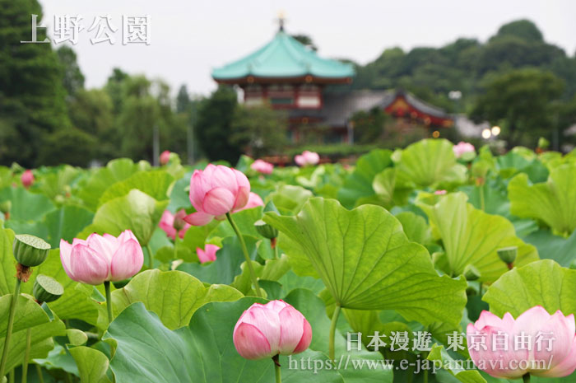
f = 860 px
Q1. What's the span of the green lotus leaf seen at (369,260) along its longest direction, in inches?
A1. My estimate is 21 in.

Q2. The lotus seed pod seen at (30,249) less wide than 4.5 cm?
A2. No

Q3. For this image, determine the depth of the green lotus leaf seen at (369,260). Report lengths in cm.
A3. It's about 210 cm away.

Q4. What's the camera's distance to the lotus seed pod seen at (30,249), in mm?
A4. That's 2084 mm.

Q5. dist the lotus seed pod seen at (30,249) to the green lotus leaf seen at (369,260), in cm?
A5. Roughly 83 cm.

